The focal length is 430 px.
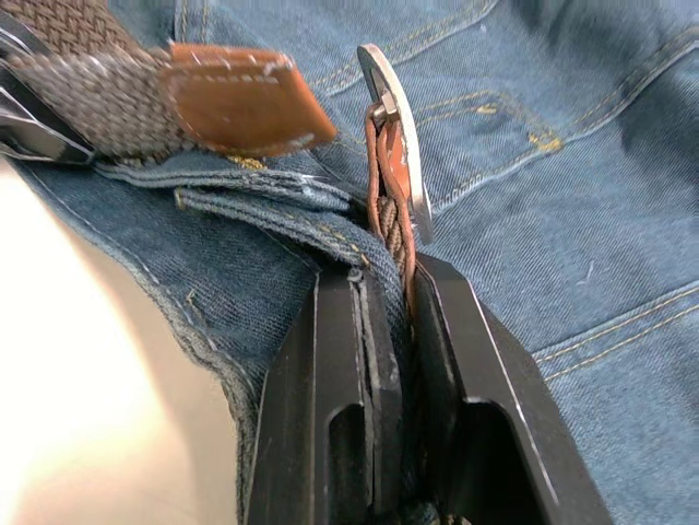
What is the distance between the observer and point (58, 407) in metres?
0.12

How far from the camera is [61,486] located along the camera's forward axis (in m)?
0.11

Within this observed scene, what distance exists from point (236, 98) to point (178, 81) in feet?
0.04

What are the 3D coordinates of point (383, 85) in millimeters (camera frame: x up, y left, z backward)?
(39, -8, -99)

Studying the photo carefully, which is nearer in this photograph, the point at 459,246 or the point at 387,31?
the point at 459,246

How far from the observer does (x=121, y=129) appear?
0.370 ft

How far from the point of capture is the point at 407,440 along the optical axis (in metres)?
0.07

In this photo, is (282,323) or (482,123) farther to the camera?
(482,123)

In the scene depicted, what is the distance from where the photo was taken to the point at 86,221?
0.410 ft

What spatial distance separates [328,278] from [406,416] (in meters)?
0.03

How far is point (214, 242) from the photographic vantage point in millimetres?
107

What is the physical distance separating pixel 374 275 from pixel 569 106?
0.17 meters

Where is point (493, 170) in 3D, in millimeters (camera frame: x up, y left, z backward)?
(30, -50, -149)

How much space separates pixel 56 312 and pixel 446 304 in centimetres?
11.8

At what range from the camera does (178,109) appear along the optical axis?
0.10 m

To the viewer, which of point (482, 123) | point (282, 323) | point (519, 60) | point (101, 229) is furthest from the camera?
point (519, 60)

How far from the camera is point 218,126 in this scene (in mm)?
101

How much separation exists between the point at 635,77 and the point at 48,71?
22.7 centimetres

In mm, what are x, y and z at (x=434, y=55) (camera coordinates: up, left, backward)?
(91, -39, -195)

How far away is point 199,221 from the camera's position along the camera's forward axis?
0.11m

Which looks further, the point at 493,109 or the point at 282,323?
the point at 493,109

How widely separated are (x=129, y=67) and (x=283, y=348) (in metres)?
0.08

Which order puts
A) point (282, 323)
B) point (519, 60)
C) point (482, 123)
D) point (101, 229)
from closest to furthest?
point (282, 323) < point (101, 229) < point (482, 123) < point (519, 60)
